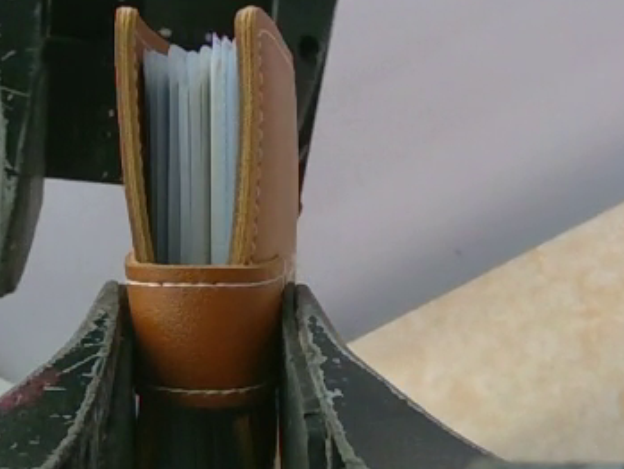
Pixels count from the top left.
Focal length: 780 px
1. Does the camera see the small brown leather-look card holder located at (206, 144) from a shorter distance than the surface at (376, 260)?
yes
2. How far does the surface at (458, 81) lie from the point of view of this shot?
Maybe 71.1 centimeters.
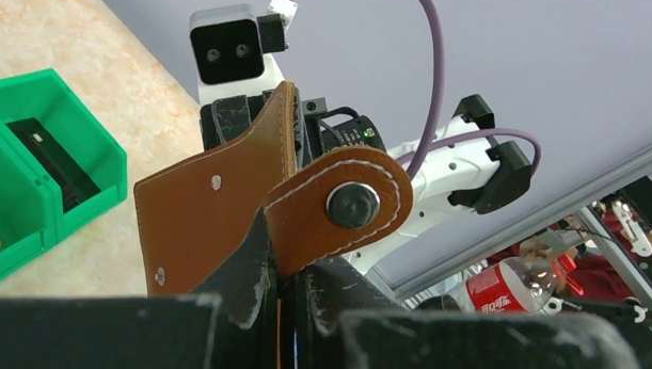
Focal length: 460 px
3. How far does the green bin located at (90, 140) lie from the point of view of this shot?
Maybe 54.9 centimeters.
